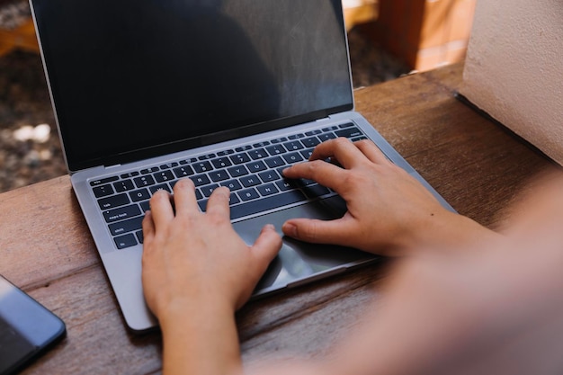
Query: At what distance from the camera does the laptop keyboard near 219,171 appear?
Result: 84.2cm.
Query: Compute the depth of the point at 278,285 in camera coordinates.
Result: 73.4cm.
Query: At what distance from the camera does the point at 91,282 appear?
Result: 75.4cm.
Query: Distance, the laptop keyboard near 219,171 to the point at 278,285?
Result: 15.6cm.
Query: How far from the camera would you say the point at 548,209 is?
Result: 82.7cm.
Query: i need the depth for the point at 484,176
Result: 87.8cm.
